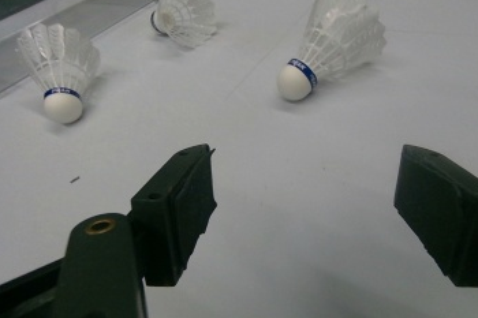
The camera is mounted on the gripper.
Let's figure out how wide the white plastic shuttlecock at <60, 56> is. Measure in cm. Roughly 5.7 cm
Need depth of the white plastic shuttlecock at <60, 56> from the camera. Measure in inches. Roughly 9.6 in
